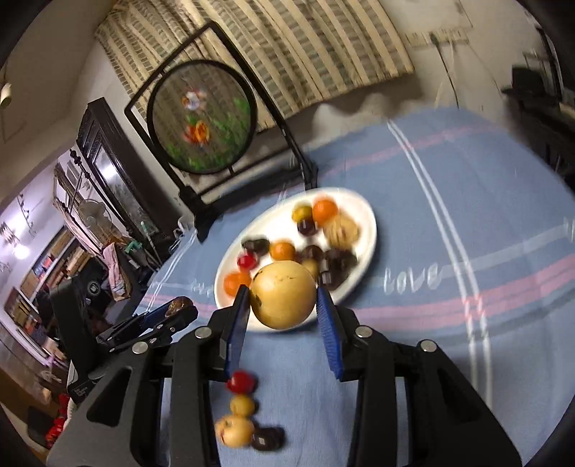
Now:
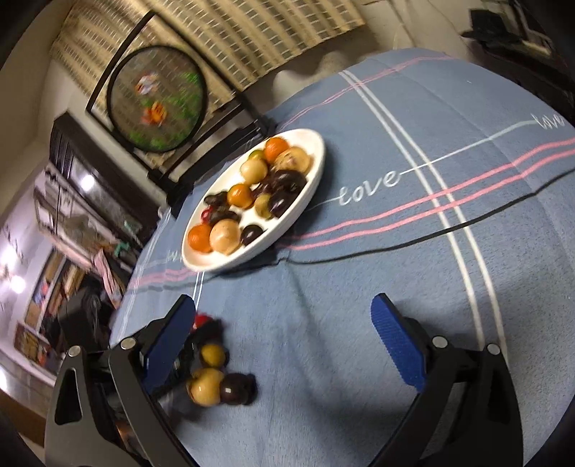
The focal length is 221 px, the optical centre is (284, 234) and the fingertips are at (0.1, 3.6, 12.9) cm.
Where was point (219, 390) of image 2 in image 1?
[250, 439]
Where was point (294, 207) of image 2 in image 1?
[344, 288]
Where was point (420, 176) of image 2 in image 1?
[458, 275]
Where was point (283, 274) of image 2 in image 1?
[321, 346]
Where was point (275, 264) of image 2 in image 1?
[313, 332]
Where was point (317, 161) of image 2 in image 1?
[364, 233]
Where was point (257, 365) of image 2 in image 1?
[287, 419]
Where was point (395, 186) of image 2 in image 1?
[436, 280]
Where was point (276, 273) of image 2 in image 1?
[314, 343]
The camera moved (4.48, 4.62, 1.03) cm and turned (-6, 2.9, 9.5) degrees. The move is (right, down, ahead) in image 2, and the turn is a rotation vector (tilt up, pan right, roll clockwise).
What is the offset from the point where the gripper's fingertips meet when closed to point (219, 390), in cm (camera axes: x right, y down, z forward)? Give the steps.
In image 1: (250, 439)
Lens distortion: too large to triangulate
Estimated depth ≈ 13.9 cm
Right of the camera ≈ -5.2 cm
Down from the camera ≈ 12.5 cm
From the fingertips = (right, down, depth) - fingertips = (-5.2, 12.5, 13.9) - (0.1, 3.6, 12.9) = (-5.3, 8.9, 1.0) cm
If I closed now, would that point be between the fingertips? no
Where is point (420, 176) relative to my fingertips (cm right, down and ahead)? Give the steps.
In image 1: (458, 275)
Lens distortion: too large to triangulate
Estimated depth ≈ 16.1 cm
Right of the camera ≈ 11.8 cm
Down from the camera ≈ -5.0 cm
From the fingertips = (right, down, depth) - fingertips = (11.8, -5.0, 16.1) - (0.1, 3.6, 12.9) = (11.7, -8.6, 3.2) cm
If I closed now, would that point be between the fingertips? no
